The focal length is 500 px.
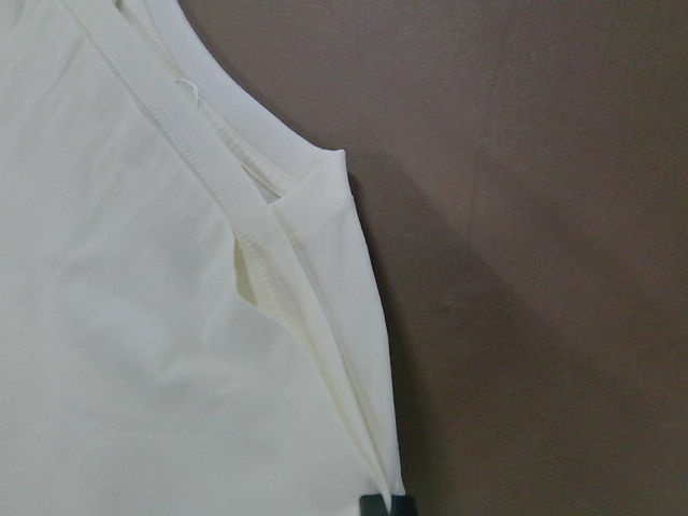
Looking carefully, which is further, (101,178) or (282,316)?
(101,178)

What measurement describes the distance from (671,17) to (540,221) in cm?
9.4

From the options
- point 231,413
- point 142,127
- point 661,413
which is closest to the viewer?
point 661,413

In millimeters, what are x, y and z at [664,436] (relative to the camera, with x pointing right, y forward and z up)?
(120, 185, -68)

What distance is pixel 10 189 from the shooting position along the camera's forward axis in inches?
10.90

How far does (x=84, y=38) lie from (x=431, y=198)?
0.682 feet

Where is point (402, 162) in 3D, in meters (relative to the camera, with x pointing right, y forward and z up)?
(0.025, 0.220, 0.041)

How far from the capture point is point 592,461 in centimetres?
19.2

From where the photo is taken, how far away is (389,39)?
225 mm

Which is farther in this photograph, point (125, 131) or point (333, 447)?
point (125, 131)

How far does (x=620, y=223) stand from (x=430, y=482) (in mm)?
130

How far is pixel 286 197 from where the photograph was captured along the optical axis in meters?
0.228

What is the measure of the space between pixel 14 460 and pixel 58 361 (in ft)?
0.204

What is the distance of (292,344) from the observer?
8.50 inches

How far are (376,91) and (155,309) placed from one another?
14.8cm

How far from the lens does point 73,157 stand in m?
0.265

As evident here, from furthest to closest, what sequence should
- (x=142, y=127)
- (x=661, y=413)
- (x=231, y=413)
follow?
1. (x=142, y=127)
2. (x=231, y=413)
3. (x=661, y=413)

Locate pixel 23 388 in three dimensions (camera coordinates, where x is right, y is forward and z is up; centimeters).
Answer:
(-17.3, 26.6, -7.1)

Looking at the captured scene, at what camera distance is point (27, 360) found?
266 millimetres

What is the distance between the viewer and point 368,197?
0.223m

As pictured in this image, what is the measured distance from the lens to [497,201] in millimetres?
208

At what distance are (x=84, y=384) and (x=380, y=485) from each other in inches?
6.64
